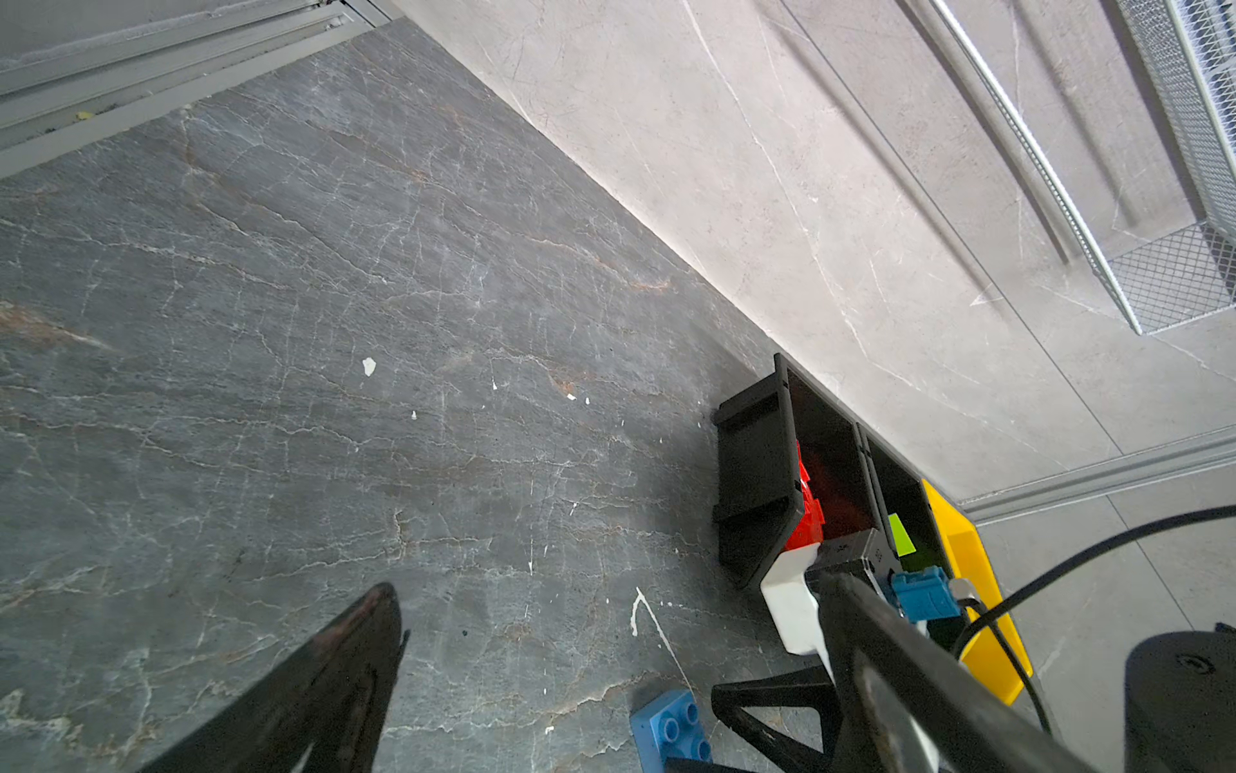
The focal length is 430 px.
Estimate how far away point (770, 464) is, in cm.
32.6
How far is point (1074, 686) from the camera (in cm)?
65.2
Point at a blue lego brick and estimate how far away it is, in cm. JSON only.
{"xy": [667, 728], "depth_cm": 22.4}
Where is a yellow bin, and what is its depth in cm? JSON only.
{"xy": [989, 664], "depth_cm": 43.9}
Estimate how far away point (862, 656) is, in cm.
7.3
